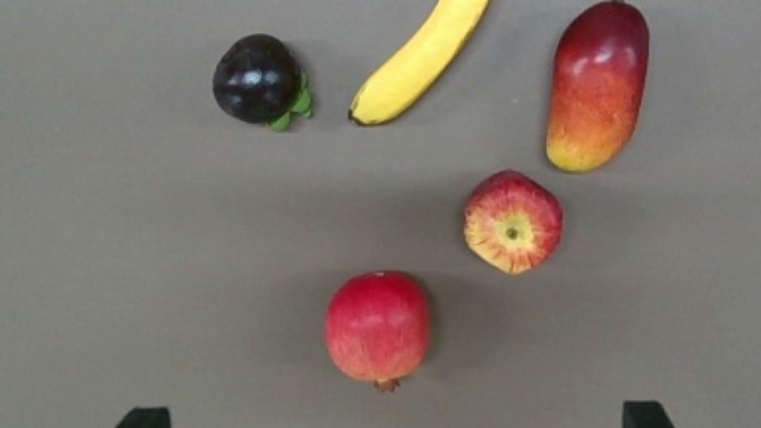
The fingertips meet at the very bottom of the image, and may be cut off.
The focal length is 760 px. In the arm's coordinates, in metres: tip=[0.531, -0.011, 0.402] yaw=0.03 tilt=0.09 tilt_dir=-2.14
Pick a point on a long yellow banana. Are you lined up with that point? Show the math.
Long yellow banana: pixel (447, 2)
Spot straight below the gripper: (465, 127)
Error right in the picture ≈ -0.009 m
Error up in the picture ≈ 0.091 m
Picture right, in the arm's axes = (cos(yaw), sin(yaw)) = (cos(0.03), sin(0.03)) = (1.000, 0.030)
Picture up, in the arm's axes = (-sin(yaw), cos(yaw)) = (-0.030, 1.000)
Move = error right * picture right + error up * picture up = -0.009 * (1.000, 0.030) + 0.091 * (-0.030, 1.000) = (-0.012, 0.091) m
Target = tip + move = (0.531, -0.011) + (-0.012, 0.091) = (0.519, 0.080) m
Length of the move = sqrt((-0.012)^2 + 0.091^2) = 0.092 m
Lined up (within 0.02 m)? 0.092 >= 0.02, so no
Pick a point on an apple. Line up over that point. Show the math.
Apple: pixel (514, 220)
Spot straight below the gripper: (465, 127)
Error right in the picture ≈ 0.034 m
Error up in the picture ≈ -0.055 m
Picture right, in the arm's axes = (cos(yaw), sin(yaw)) = (cos(0.03), sin(0.03)) = (1.000, 0.030)
Picture up, in the arm's axes = (-sin(yaw), cos(yaw)) = (-0.030, 1.000)
Move = error right * picture right + error up * picture up = 0.034 * (1.000, 0.030) + (-0.055) * (-0.030, 1.000) = (0.036, -0.054) m
Target = tip + move = (0.531, -0.011) + (0.036, -0.054) = (0.567, -0.065) m
Length of the move = sqrt(0.036^2 + (-0.054)^2) = 0.065 m
Lined up before moving (within 0.02 m)? 0.065 >= 0.02, so no
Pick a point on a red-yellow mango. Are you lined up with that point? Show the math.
Red-yellow mango: pixel (600, 85)
Spot straight below the gripper: (465, 127)
Error right in the picture ≈ 0.092 m
Error up in the picture ≈ 0.036 m
Picture right, in the arm's axes = (cos(yaw), sin(yaw)) = (cos(0.03), sin(0.03)) = (1.000, 0.030)
Picture up, in the arm's axes = (-sin(yaw), cos(yaw)) = (-0.030, 1.000)
Move = error right * picture right + error up * picture up = 0.092 * (1.000, 0.030) + 0.036 * (-0.030, 1.000) = (0.091, 0.039) m
Target = tip + move = (0.531, -0.011) + (0.091, 0.039) = (0.622, 0.028) m
Length of the move = sqrt(0.091^2 + 0.039^2) = 0.099 m
Lined up (within 0.02 m)? 0.099 >= 0.02, so no
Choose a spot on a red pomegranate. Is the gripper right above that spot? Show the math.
Red pomegranate: pixel (380, 328)
Spot straight below the gripper: (465, 127)
Error right in the picture ≈ -0.059 m
Error up in the picture ≈ -0.132 m
Picture right, in the arm's axes = (cos(yaw), sin(yaw)) = (cos(0.03), sin(0.03)) = (1.000, 0.030)
Picture up, in the arm's axes = (-sin(yaw), cos(yaw)) = (-0.030, 1.000)
Move = error right * picture right + error up * picture up = -0.059 * (1.000, 0.030) + (-0.132) * (-0.030, 1.000) = (-0.055, -0.134) m
Target = tip + move = (0.531, -0.011) + (-0.055, -0.134) = (0.476, -0.145) m
Length of the move = sqrt((-0.055)^2 + (-0.134)^2) = 0.145 m
Lined up (within 0.02 m)? 0.145 >= 0.02, so no
